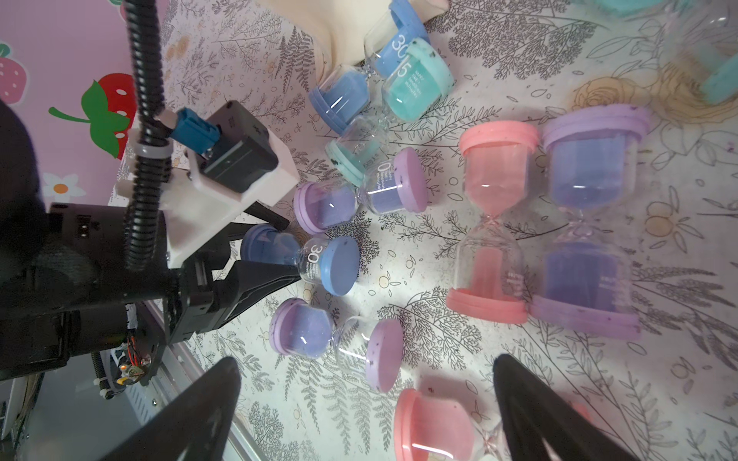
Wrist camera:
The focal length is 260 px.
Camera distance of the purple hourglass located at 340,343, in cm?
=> 18.2 cm
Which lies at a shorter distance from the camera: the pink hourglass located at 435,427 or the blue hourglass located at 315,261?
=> the pink hourglass
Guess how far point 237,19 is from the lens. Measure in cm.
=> 36.9 cm
